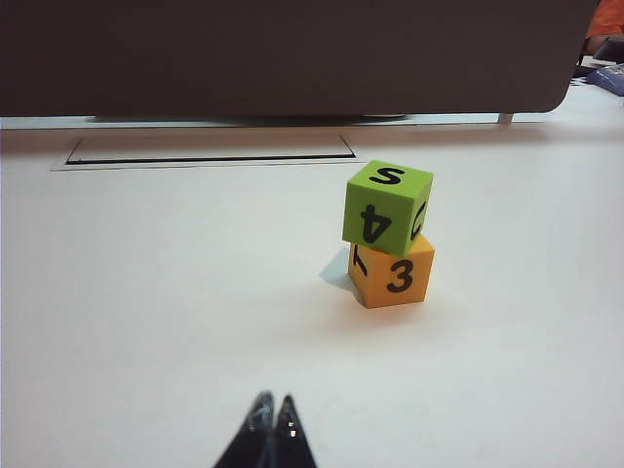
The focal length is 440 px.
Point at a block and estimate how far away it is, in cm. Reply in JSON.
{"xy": [386, 200], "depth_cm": 31.0}
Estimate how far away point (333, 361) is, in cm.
30.4
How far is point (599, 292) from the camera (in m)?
0.39
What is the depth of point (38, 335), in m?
0.31
